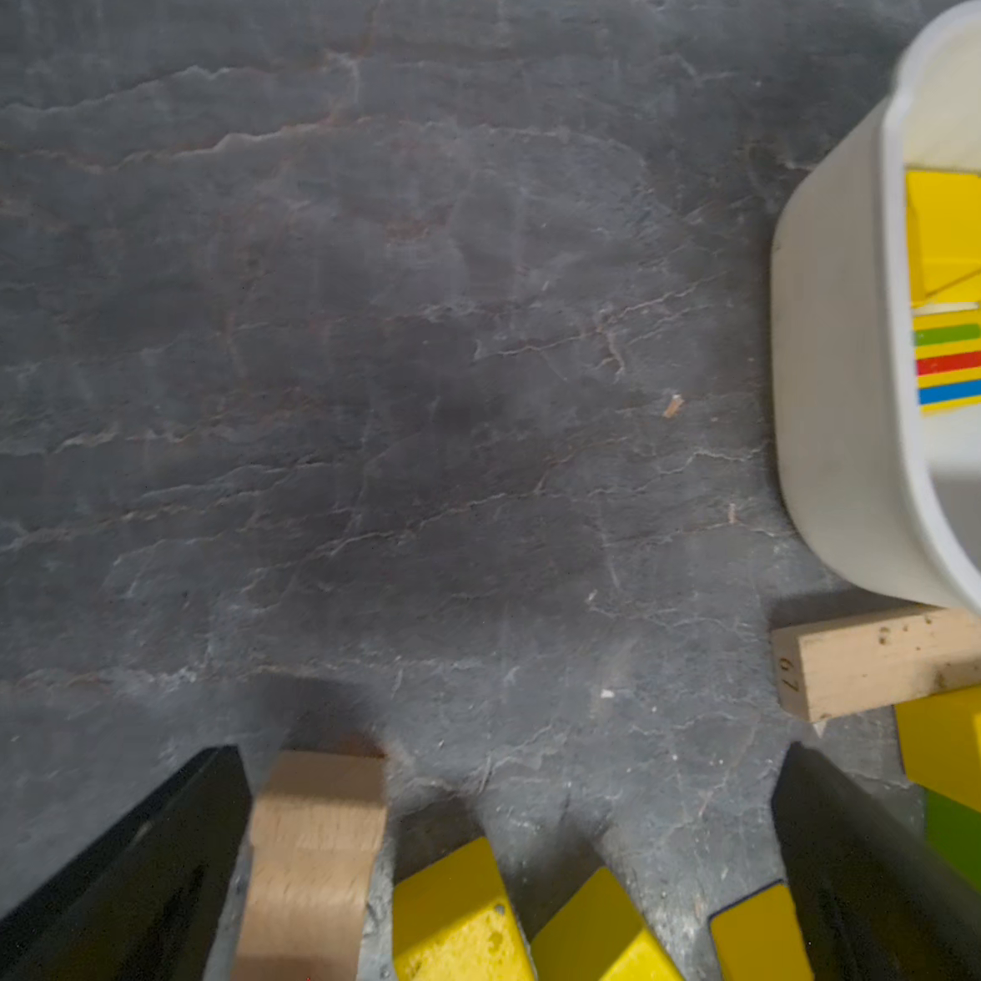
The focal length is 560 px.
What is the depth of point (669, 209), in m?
0.196
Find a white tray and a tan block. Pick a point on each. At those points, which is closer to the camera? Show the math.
White tray: at (839, 412), depth ≈ 15.5 cm
Tan block: at (317, 847), depth ≈ 12.6 cm
Compare the depths: 12.6 < 15.5
Closer: tan block
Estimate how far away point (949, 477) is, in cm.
20.5
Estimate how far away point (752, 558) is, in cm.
18.8
